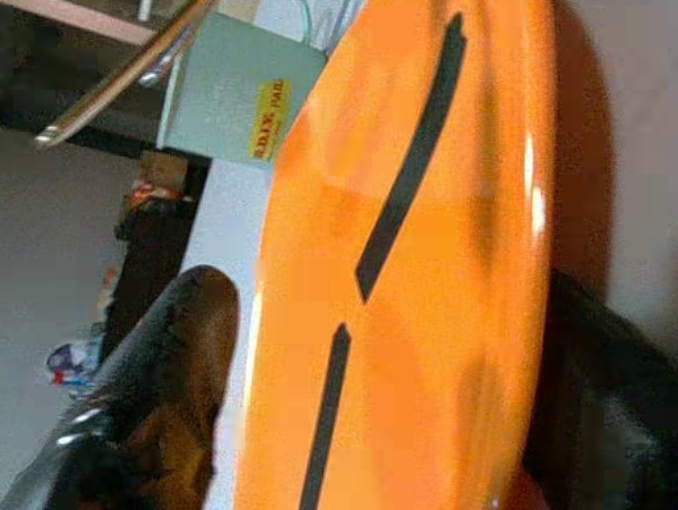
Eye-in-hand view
Input: How far back is point (x=389, y=282) relative to point (x=525, y=407), as seen by the camera? Round it.
Output: Approx. 7 cm.
Input: By how much does the camera's distance to point (x=383, y=282) exceed its distance to point (x=542, y=309)? Round it.
Output: Approx. 7 cm.
Input: In this picture, how far from the camera is point (x=544, y=213)? Round it.
Output: Approx. 7 cm.
Input: Please give distance of point (x=383, y=282) from point (x=525, y=407). Round it.
Output: Approx. 8 cm.
Input: How far does the camera sit from point (x=511, y=348)? Round it.
Output: Approx. 7 cm.
Input: Camera-to-point (x=201, y=407) range? Round it.
Output: Approx. 8 cm.
Input: Quick check: how far is point (x=542, y=309) from point (x=201, y=407)? Round it.
Output: Approx. 5 cm.
